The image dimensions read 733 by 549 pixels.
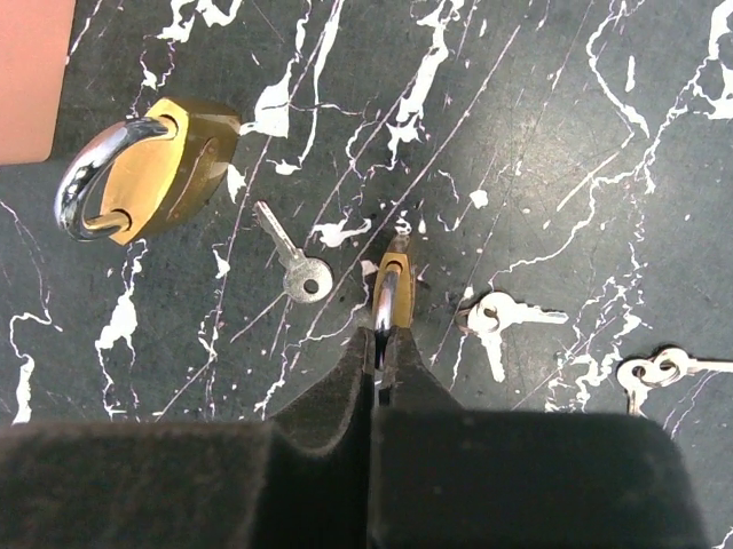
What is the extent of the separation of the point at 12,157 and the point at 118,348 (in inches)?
3.23

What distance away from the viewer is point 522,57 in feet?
0.54

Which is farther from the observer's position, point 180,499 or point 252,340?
point 252,340

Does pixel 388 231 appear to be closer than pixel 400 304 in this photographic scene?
No

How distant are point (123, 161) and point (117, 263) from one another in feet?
0.22

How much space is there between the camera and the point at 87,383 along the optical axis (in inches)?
8.85

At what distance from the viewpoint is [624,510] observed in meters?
0.03

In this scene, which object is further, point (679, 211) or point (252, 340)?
point (252, 340)

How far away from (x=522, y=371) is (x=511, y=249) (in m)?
0.05

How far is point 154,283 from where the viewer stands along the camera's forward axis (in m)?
0.21

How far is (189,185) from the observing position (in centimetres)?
16.6

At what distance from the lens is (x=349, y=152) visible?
18.1 cm

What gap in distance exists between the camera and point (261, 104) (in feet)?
0.59

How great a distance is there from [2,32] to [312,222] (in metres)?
0.11

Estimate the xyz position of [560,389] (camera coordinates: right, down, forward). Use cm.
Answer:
(7.8, 4.6, 19.4)

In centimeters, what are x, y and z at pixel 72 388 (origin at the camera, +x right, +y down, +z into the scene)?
(-12.7, 5.0, 22.6)

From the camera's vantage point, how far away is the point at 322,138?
18.1 cm

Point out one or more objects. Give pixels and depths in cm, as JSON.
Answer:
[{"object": "counter", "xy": [668, 173], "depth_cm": 16.6}, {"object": "loose key", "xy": [296, 270], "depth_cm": 19.5}]
